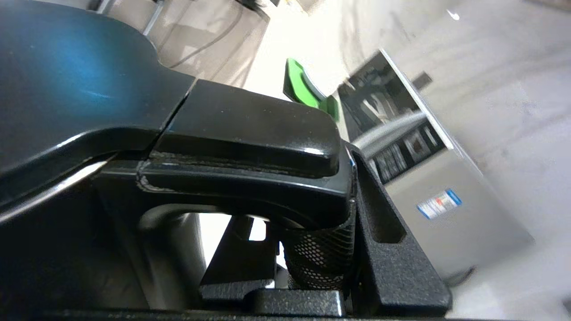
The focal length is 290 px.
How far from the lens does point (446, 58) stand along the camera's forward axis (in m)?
1.14

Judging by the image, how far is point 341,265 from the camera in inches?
3.20

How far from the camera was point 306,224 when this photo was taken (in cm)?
7.5

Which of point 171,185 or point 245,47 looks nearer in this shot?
point 171,185

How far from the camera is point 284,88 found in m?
0.91

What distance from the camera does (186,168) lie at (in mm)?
67

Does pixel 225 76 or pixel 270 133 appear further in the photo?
pixel 225 76

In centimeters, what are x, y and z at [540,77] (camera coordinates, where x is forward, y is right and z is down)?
(79.8, 70.2, -23.9)

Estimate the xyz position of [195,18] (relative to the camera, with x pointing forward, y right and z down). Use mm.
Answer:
(1326, -431, -670)

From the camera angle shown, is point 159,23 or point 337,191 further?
point 159,23

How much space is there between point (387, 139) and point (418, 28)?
3.749 ft

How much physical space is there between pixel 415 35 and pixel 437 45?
22.0 cm

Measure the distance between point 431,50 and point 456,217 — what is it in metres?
0.99

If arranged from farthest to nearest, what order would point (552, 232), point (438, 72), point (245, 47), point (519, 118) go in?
point (245, 47) → point (438, 72) → point (519, 118) → point (552, 232)

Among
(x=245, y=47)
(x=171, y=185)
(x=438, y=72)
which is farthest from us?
(x=245, y=47)

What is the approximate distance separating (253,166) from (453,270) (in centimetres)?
74.6

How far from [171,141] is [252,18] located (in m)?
1.39

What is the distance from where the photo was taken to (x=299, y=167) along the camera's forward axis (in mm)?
72

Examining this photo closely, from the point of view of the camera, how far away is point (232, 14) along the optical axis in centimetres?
129.1

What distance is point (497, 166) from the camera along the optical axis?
0.76 meters

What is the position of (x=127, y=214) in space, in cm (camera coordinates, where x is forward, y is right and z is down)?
(6.8, -3.8, 1.2)

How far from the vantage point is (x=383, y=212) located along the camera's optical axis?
88 mm

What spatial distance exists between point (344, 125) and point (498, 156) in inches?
16.90
